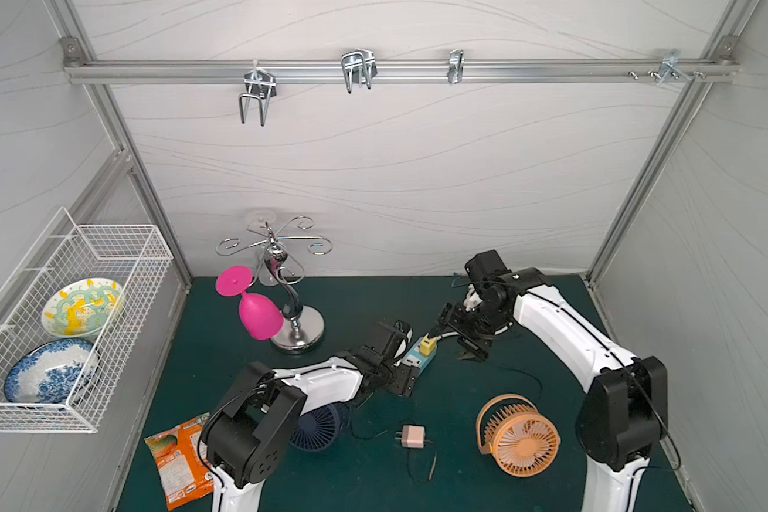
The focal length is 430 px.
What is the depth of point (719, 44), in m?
0.791
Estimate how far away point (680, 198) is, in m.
0.935
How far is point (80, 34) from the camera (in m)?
0.781
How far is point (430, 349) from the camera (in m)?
1.014
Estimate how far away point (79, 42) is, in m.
0.779
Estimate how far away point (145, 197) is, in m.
1.030
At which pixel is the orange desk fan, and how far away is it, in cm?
(522, 440), 82.3 cm
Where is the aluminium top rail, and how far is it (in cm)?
(78, 70), 78.7 cm
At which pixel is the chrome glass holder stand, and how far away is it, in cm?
(302, 327), 111.9 cm
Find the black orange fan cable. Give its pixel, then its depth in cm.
(525, 372), 103.5 cm
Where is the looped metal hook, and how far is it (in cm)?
(359, 65), 78.2 cm
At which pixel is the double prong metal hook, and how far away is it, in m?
(260, 83), 0.803 m
